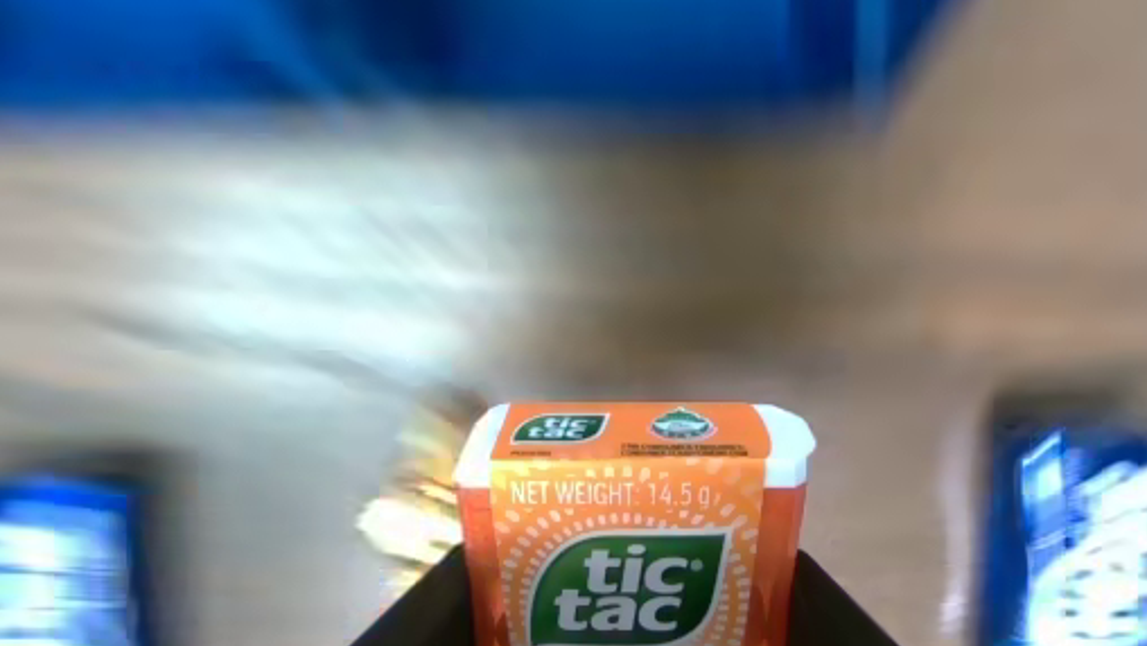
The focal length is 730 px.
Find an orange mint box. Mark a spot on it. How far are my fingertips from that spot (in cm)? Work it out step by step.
Where the fingertips would meet: pixel (618, 596), depth ≈ 9.6 cm
Orange mint box: pixel (628, 500), depth ≈ 7.5 cm
Forward = object depth - fingertip depth = 7.5 - 9.6 = -2.1 cm
Right of the fingertips ≈ 0.1 cm
Down from the fingertips ≈ -1.8 cm
Straight-line distance = sqrt(forward^2 + right^2 + down^2) = sqrt((-2.1)^2 + 0.1^2 + (-1.8)^2) = 2.8 cm
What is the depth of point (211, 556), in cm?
18.1
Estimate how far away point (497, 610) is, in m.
0.078
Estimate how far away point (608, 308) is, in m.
0.183
